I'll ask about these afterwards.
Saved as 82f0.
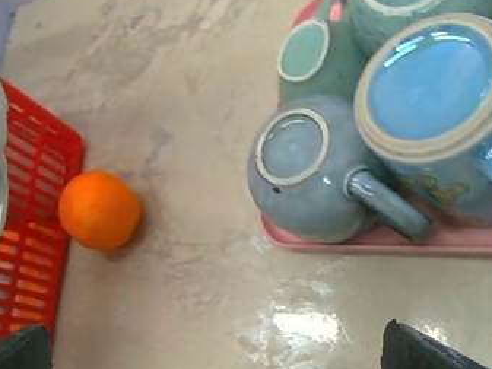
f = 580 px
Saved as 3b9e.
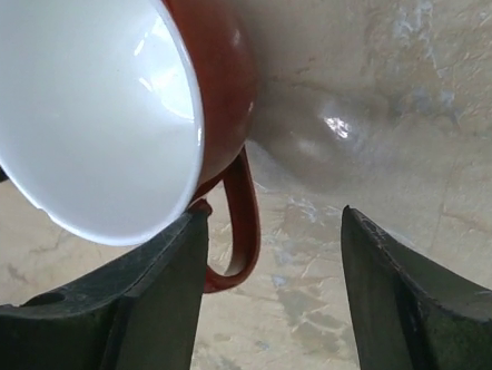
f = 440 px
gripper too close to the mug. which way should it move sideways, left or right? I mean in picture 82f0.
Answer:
Left
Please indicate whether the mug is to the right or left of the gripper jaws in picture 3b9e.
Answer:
Left
